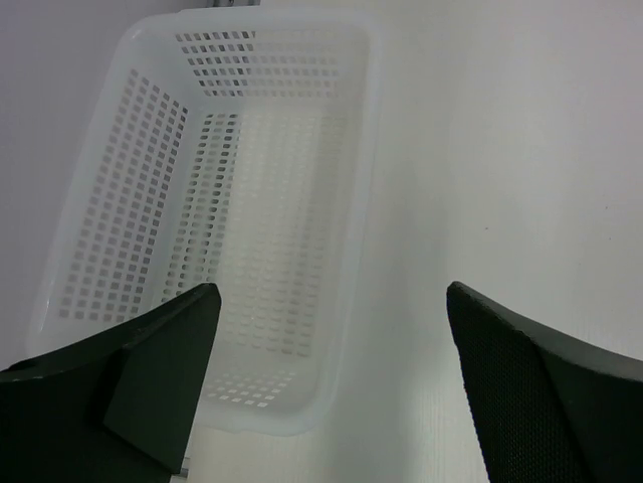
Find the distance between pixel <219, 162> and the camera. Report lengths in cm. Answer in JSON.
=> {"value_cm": 44.3}
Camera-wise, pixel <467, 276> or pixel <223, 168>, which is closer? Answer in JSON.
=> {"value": "pixel <467, 276>"}
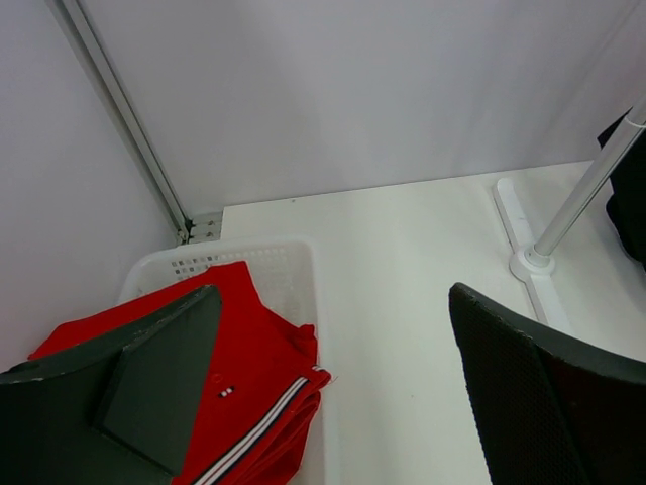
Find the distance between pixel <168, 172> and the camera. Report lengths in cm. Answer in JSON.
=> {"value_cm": 68.2}
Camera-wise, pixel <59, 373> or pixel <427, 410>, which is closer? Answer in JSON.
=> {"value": "pixel <59, 373>"}
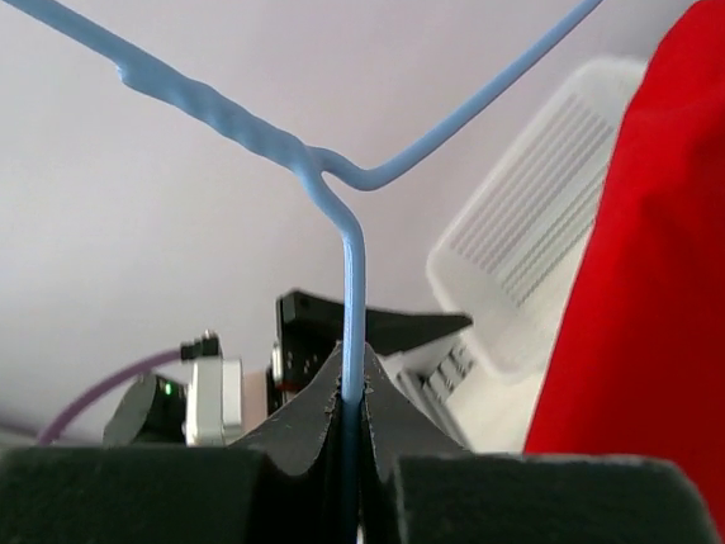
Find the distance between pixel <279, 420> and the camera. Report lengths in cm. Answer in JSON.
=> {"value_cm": 8.9}
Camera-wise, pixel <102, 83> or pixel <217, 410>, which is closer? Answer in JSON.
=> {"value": "pixel <217, 410>"}
